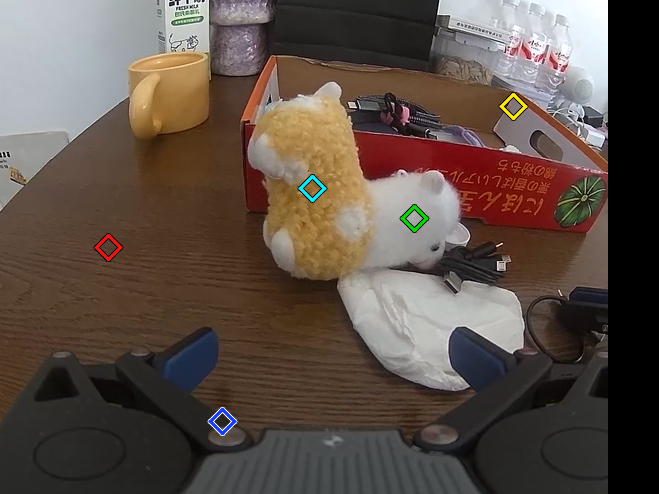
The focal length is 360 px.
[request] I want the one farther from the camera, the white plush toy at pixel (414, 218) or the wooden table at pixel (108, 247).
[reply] I'd go with the wooden table.
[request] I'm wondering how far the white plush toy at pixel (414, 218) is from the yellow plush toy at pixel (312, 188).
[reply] They're about 2.5 inches apart.
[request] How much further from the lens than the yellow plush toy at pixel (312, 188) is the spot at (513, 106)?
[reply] Looks like 8.8 inches.
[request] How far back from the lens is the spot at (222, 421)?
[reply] That's 2.6 inches.
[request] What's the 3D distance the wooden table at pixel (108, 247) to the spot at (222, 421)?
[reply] About 8.2 inches, straight-line.
